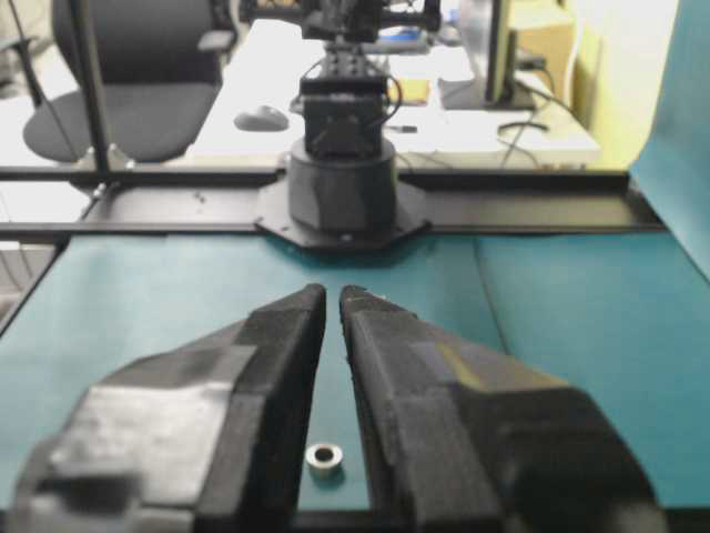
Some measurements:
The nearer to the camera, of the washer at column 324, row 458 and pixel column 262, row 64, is the washer at column 324, row 458.
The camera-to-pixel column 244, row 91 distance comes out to 121.0 centimeters.
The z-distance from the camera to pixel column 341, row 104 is 60.4 centimeters.
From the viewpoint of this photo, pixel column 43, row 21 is 259.9 centimeters away.
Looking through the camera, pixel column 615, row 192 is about 82.8 centimeters away.
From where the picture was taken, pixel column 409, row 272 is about 67.1 centimeters away.
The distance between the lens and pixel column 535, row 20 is 164.9 centimeters.
